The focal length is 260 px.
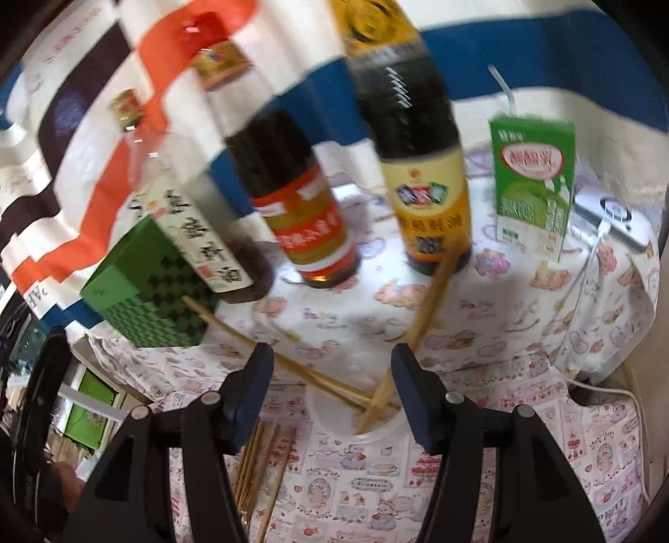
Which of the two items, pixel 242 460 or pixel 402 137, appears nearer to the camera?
pixel 402 137

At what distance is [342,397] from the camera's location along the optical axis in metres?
0.229

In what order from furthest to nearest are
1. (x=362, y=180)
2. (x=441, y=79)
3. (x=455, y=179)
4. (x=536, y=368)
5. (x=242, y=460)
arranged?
(x=242, y=460)
(x=536, y=368)
(x=362, y=180)
(x=455, y=179)
(x=441, y=79)

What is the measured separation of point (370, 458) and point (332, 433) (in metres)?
0.094

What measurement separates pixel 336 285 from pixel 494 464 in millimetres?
250

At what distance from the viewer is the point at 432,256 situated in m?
0.179

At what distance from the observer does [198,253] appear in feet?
0.727

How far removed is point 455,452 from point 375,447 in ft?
0.774

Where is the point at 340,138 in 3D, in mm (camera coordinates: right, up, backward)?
(6, 106, -168)

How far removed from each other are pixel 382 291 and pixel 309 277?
0.066 m

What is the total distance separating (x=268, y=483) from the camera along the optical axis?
9.41 inches

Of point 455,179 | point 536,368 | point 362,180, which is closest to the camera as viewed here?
point 455,179

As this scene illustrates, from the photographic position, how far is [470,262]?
0.618 feet

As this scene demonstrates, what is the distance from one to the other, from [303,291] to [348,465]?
0.666 feet

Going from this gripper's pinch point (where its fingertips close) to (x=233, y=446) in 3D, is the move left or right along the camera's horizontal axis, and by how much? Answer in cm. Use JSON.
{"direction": "left", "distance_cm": 3.1}

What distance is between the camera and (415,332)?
7.24 inches

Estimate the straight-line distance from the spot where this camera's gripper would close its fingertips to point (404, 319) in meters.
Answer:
0.098

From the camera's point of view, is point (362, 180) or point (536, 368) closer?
point (362, 180)

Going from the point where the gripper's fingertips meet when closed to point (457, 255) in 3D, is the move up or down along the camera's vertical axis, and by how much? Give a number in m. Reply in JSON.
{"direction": "up", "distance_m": 0.056}

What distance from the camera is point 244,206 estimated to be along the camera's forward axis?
0.224 meters

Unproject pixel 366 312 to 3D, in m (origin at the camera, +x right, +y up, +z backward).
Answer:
(0.027, -0.025, -0.209)

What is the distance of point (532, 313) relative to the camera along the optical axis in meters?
0.180

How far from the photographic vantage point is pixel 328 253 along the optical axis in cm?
20.9

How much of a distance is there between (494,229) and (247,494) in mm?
415

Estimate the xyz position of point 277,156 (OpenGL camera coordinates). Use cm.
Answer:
(-3.8, 8.7, -15.9)

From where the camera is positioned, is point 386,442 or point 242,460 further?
point 242,460

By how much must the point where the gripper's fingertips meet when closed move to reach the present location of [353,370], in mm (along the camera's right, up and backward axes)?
(20, -54, -123)
